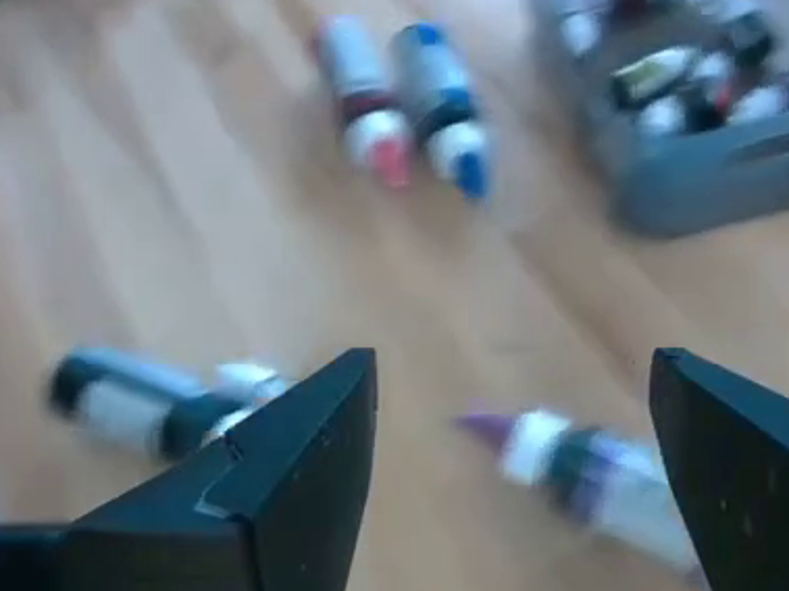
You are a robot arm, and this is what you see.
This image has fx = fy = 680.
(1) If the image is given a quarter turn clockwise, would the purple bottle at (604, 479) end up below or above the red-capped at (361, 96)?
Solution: Below.
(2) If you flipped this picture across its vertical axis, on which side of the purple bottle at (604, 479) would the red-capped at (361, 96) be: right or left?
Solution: Right.
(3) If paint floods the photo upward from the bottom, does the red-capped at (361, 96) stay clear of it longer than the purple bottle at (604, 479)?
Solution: Yes.
